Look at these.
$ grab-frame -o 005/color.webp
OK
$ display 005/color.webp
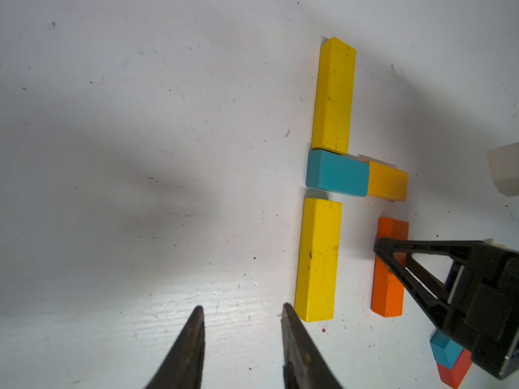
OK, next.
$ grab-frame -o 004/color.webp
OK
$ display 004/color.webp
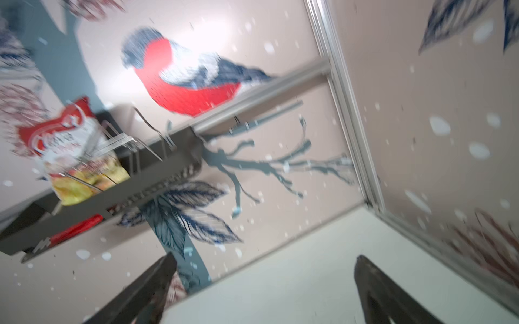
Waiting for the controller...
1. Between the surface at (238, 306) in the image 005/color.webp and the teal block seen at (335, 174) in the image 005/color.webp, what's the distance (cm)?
12.5cm
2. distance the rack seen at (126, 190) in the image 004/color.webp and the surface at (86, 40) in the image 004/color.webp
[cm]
35.1cm
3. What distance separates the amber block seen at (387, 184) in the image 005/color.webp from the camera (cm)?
22.4cm
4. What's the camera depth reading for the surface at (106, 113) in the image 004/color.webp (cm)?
44.1cm
